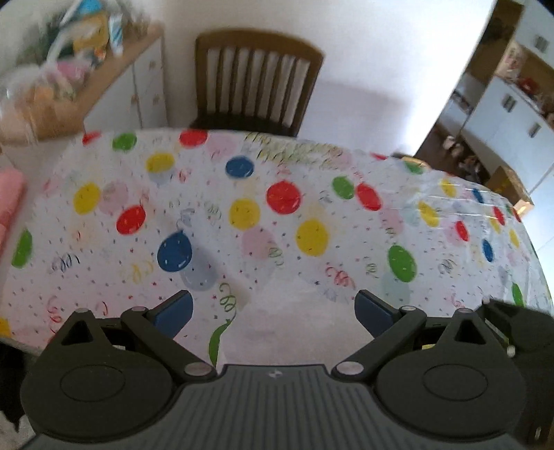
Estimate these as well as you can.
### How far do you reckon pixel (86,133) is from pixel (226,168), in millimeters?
It's about 269 mm.

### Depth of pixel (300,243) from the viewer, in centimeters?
Estimated at 29.0 cm.

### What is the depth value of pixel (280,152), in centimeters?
Depth: 36.5 cm.

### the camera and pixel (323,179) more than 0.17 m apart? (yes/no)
Yes.

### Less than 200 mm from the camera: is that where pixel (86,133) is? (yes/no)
No.

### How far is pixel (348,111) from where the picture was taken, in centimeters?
Looks like 102.7 cm.

